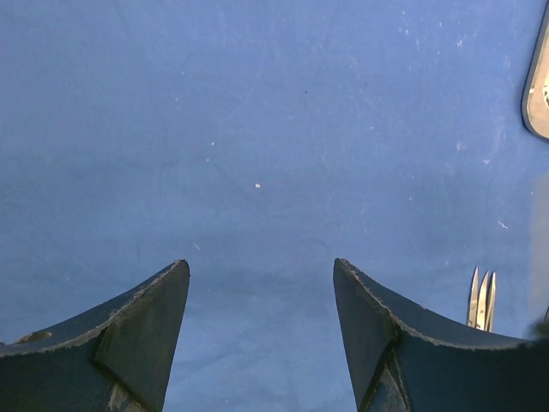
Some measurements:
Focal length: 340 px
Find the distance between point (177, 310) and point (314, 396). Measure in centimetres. ~24.7 cm
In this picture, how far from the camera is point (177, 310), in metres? ~0.129 m
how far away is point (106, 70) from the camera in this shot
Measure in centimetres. ~23.0 cm
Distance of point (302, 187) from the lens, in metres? ~0.284 m
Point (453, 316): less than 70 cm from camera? yes
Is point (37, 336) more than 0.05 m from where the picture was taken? yes
